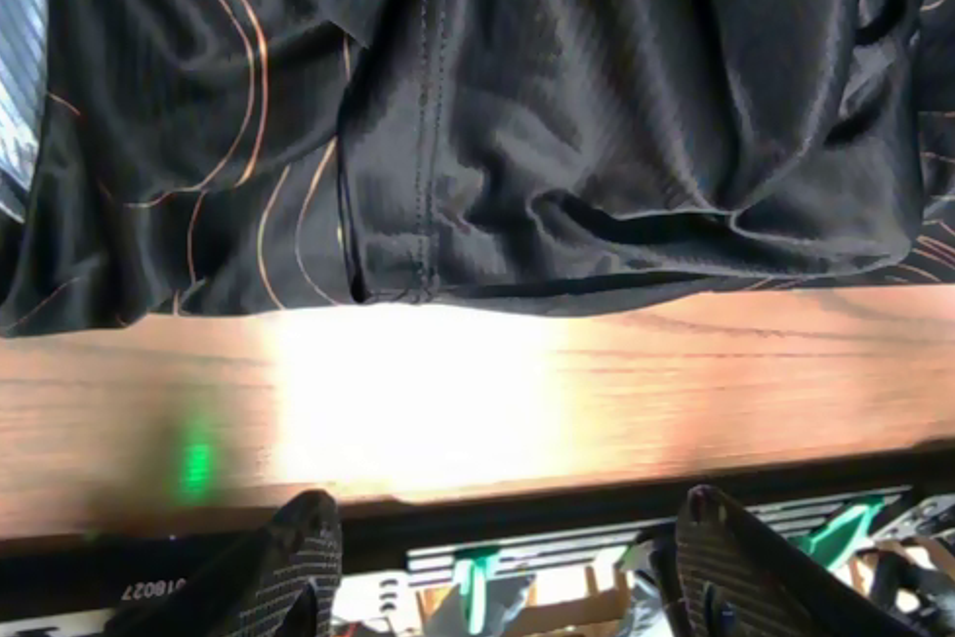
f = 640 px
Measured along the approach axis, the fingertips are short of the fabric at (526, 127) by 7.3 cm.
To be in line with the fabric at (526, 127), the fingertips should slide 0.4 cm to the right.
